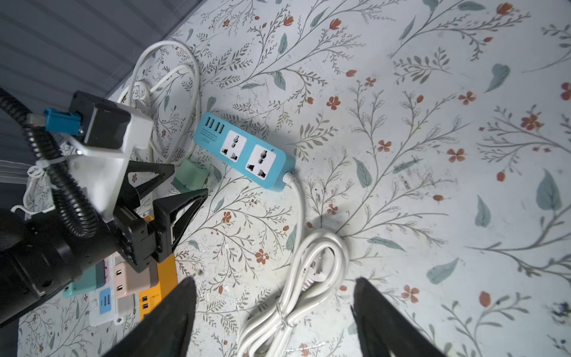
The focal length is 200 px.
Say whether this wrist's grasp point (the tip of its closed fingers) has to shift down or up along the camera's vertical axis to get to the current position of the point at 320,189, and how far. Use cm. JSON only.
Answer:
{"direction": "up", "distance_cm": 3.4}

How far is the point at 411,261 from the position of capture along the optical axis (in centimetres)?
19.9

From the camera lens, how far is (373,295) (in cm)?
7.9

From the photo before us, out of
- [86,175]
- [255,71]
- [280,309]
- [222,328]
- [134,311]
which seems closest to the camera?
[86,175]

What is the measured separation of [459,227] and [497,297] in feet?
0.188

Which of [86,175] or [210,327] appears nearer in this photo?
[86,175]

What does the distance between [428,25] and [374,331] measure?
0.954 ft

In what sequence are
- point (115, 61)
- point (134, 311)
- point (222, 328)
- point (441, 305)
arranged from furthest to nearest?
point (115, 61), point (134, 311), point (222, 328), point (441, 305)

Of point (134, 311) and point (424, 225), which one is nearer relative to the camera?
point (424, 225)

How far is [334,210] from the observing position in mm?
238

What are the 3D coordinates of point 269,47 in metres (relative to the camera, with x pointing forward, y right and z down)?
(0.314, -0.010, -0.187)

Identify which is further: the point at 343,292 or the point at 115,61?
the point at 115,61

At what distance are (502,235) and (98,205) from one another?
34.8 cm

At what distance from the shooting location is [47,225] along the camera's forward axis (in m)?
0.152

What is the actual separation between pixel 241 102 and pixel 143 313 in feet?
1.097

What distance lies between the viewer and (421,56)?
0.222m

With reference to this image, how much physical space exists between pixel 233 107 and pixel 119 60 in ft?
1.191

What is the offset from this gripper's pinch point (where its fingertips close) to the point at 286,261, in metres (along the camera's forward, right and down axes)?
(0.158, 0.012, 0.051)

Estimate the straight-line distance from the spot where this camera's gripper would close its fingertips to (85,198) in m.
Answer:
0.158

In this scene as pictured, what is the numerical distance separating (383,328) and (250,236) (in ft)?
0.735

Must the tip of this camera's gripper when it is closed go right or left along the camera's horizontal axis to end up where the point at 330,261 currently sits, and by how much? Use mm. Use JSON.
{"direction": "right", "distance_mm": 59}

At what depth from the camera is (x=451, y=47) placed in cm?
21.2

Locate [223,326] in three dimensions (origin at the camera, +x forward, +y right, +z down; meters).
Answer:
(0.276, -0.072, 0.194)

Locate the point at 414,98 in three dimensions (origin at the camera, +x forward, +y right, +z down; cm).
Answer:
(21.9, 15.1, -7.8)

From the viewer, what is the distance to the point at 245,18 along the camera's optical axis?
1.137ft

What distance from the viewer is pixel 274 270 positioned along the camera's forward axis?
25.8 cm

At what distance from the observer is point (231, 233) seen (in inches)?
11.54
